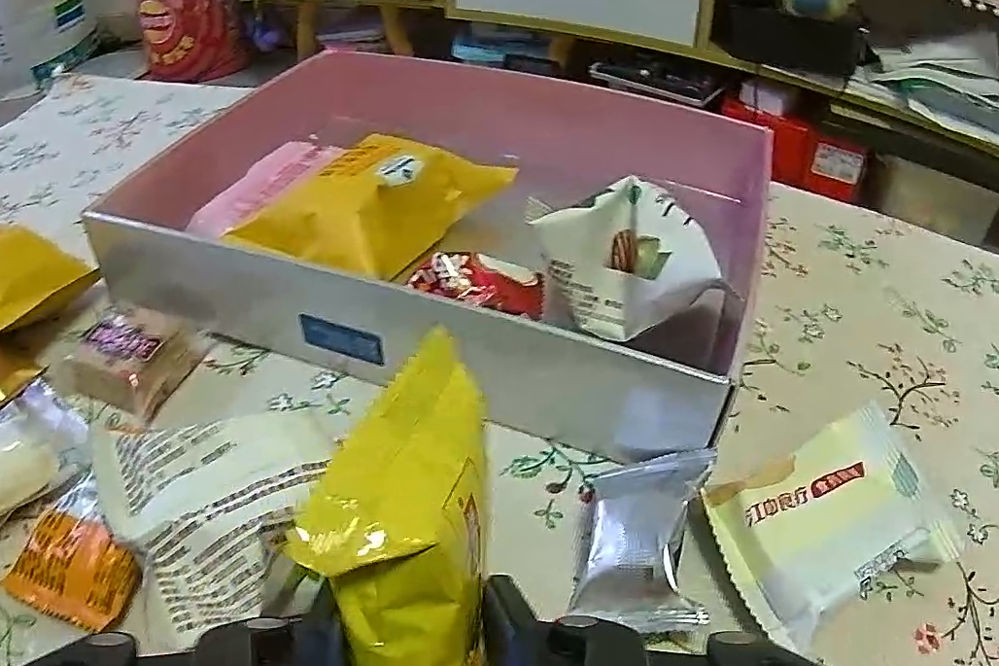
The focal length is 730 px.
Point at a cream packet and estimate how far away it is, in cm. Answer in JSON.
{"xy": [632, 260], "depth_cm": 23.1}
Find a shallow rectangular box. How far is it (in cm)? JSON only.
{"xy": [556, 383], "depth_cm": 21.4}
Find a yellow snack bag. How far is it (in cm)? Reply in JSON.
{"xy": [389, 523], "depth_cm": 11.4}
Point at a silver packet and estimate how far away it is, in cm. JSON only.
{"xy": [637, 510], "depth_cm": 19.3}
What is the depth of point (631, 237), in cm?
23.1
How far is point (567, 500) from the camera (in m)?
0.217
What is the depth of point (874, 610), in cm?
18.4
